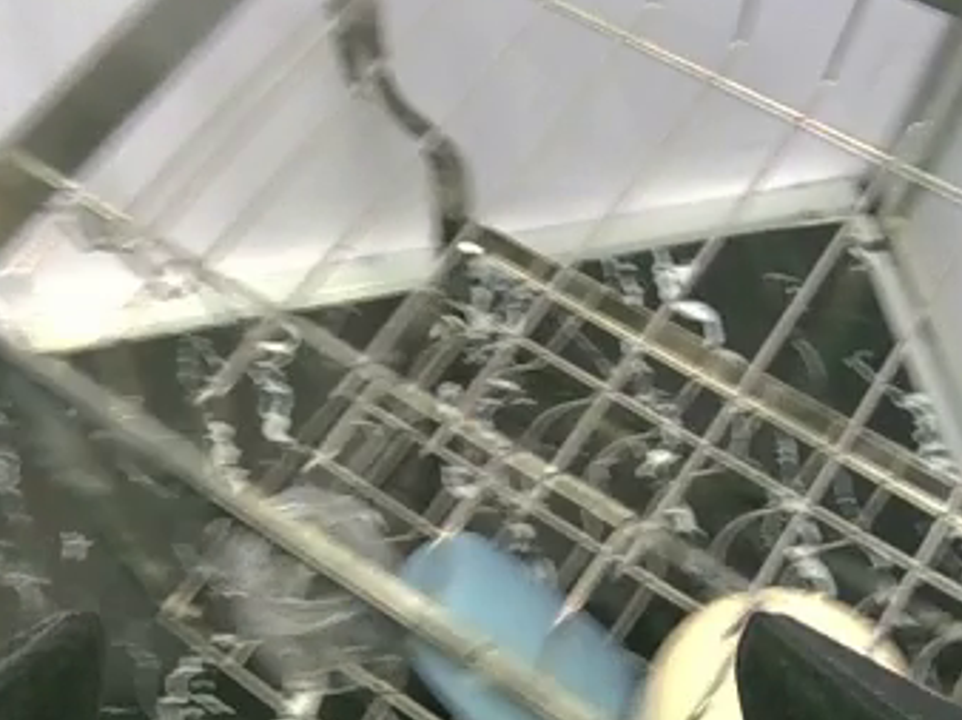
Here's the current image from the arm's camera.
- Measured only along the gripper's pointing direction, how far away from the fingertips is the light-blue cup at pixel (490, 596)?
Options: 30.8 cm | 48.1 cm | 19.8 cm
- 19.8 cm
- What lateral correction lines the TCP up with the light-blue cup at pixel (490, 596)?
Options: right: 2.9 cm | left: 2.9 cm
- right: 2.9 cm
